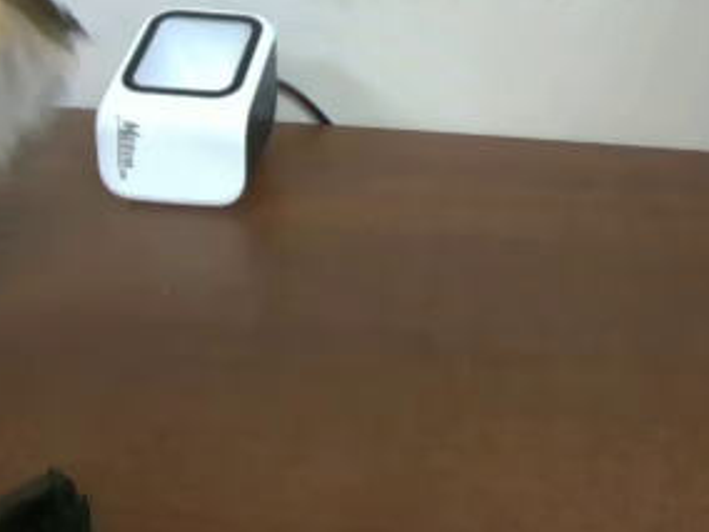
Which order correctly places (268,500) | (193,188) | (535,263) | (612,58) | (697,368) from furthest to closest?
(612,58) → (193,188) → (535,263) → (697,368) → (268,500)

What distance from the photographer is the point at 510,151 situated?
59.8 centimetres

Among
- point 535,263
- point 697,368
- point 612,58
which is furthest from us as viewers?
point 612,58

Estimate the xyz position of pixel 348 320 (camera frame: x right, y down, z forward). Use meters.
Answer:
(-0.001, 0.027, 0.419)

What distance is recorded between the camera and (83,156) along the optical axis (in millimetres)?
580

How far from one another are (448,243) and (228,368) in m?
0.159

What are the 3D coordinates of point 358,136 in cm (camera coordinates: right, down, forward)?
(0.5, -9.9, 61.7)

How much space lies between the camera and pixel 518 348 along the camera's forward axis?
39.6cm

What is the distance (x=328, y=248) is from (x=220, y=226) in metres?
0.069

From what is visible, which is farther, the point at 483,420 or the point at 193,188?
the point at 193,188

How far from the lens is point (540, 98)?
60.5 centimetres

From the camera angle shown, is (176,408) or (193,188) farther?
(193,188)

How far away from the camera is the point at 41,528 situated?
0.304ft

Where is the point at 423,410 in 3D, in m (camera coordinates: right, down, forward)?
(0.032, 0.064, 0.361)

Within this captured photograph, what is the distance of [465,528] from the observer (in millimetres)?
306

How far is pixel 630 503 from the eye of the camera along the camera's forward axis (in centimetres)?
31.2

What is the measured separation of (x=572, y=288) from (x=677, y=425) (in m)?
0.113

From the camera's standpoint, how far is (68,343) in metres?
0.405

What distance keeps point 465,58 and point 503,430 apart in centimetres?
33.6

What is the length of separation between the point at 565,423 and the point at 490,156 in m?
0.282

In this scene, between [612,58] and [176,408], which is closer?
[176,408]

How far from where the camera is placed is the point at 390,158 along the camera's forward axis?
0.583 metres

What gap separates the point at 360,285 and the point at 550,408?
0.132m
